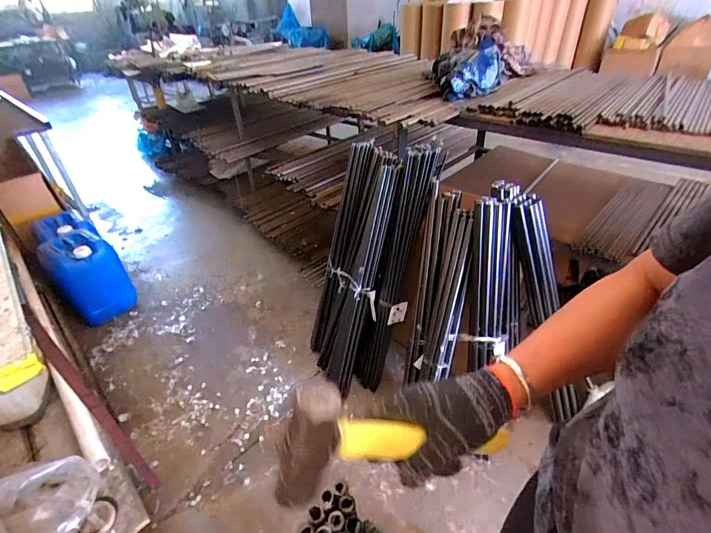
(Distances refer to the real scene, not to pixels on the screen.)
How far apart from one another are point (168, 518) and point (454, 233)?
124.9 cm

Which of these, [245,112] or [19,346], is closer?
[19,346]

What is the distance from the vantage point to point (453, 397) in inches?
13.46

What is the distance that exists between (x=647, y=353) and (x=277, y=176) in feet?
6.018

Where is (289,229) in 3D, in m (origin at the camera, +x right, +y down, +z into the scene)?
(-0.394, -0.221, 2.238)

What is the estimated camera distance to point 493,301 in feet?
3.903

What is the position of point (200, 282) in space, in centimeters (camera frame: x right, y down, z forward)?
(-86.0, 8.7, 208.8)

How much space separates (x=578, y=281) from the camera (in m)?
1.622

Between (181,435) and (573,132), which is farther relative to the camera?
(181,435)

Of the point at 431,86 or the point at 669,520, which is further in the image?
the point at 431,86

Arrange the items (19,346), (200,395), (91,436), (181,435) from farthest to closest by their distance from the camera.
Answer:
(200,395)
(181,435)
(91,436)
(19,346)

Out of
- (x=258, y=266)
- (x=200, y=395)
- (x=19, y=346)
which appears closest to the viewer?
(x=19, y=346)

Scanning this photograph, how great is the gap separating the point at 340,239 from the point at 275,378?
643 millimetres

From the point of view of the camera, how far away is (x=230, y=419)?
56.45 inches

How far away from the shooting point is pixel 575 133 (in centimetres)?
114.1

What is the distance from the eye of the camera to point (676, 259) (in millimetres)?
292

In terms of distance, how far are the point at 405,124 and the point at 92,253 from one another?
147.2 cm

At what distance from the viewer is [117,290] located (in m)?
1.815

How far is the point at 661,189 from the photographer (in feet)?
5.034

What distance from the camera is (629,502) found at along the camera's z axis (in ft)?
0.782

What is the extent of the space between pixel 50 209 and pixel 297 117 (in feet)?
4.948

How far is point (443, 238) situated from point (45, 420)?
4.558ft

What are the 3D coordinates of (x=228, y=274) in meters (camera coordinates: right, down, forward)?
(-0.730, 0.047, 2.162)
